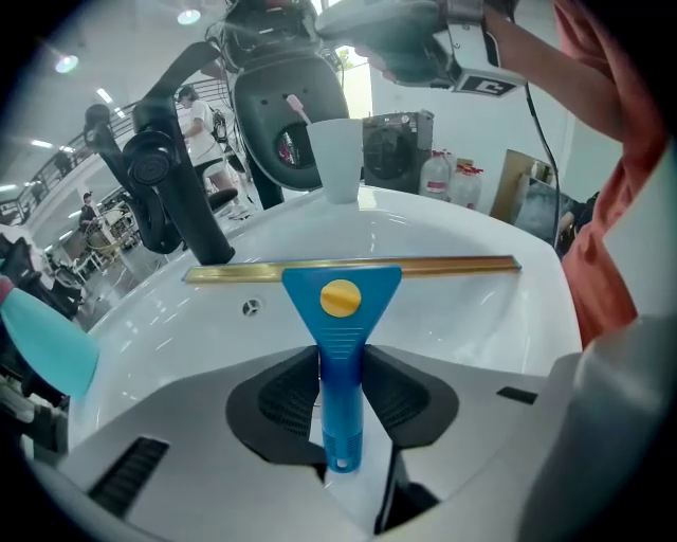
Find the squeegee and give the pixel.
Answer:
(342, 306)

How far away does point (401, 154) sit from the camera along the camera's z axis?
130.6 centimetres

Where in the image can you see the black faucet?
[159, 179]

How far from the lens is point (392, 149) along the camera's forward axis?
52.29 inches

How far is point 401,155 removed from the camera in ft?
4.302

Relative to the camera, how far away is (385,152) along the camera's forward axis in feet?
4.566

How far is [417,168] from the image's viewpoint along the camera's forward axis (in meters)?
1.309

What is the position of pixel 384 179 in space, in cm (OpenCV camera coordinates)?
(50.7, -97.4, 157.7)

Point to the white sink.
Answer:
(467, 318)

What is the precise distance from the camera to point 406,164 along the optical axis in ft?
4.406

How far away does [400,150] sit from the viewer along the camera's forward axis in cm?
129.2

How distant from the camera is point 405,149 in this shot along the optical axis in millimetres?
1256

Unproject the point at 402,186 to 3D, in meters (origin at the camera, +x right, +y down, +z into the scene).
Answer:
(0.676, -0.857, 1.503)
